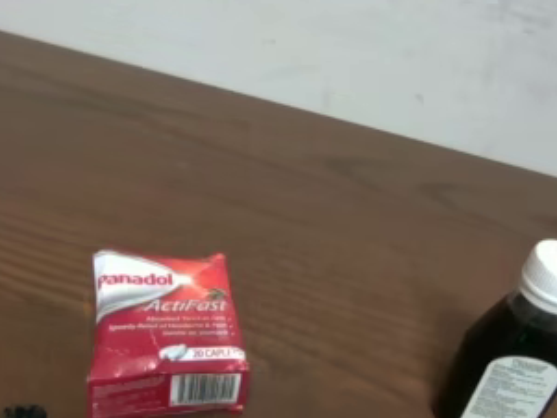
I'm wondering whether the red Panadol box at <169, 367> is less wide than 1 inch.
no
